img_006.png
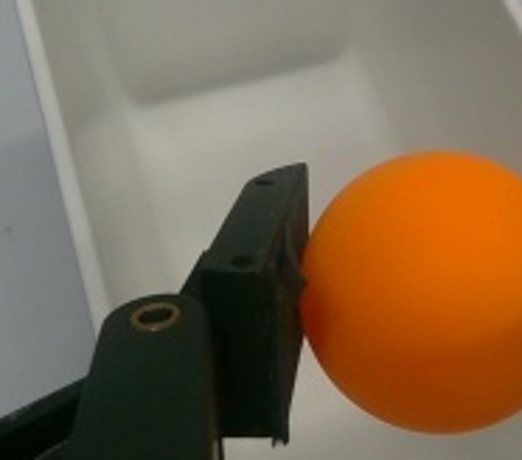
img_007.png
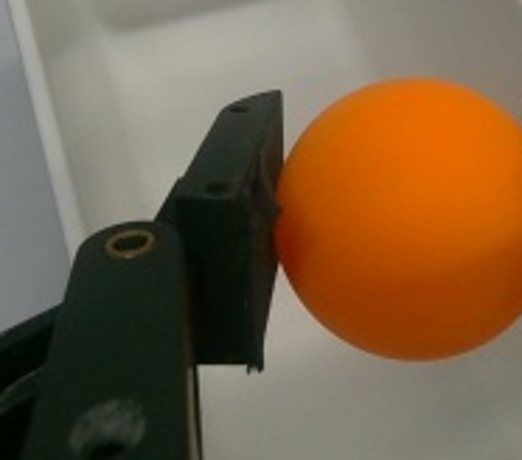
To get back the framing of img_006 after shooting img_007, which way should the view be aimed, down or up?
up
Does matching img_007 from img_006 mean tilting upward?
no
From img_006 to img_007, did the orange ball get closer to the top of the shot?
yes
